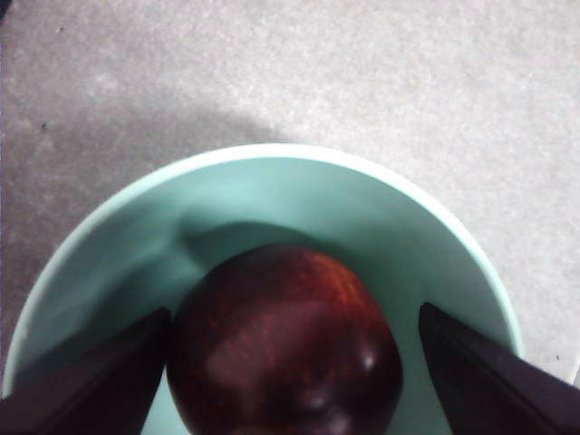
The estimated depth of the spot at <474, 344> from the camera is 9.4cm.
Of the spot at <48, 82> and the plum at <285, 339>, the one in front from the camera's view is the plum at <285, 339>.
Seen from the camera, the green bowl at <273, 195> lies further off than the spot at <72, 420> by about 4.6cm.
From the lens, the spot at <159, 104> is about 14.8cm away.
